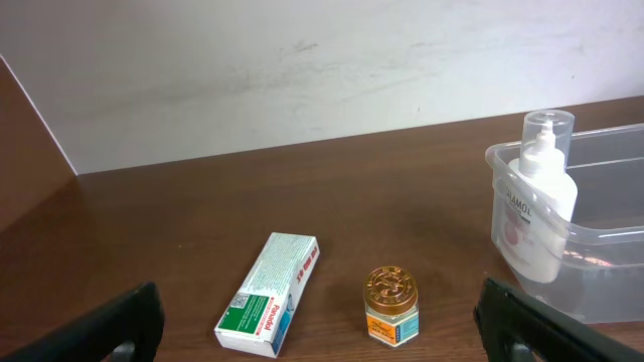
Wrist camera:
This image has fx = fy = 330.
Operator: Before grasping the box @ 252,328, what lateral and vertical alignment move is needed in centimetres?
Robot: About 5.5 cm left and 14.0 cm down.
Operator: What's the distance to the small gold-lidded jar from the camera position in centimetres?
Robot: 24.2 cm, roughly.
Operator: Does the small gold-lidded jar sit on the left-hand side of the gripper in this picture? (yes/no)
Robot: no
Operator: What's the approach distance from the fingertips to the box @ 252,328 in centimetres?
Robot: 10.5 cm or so.
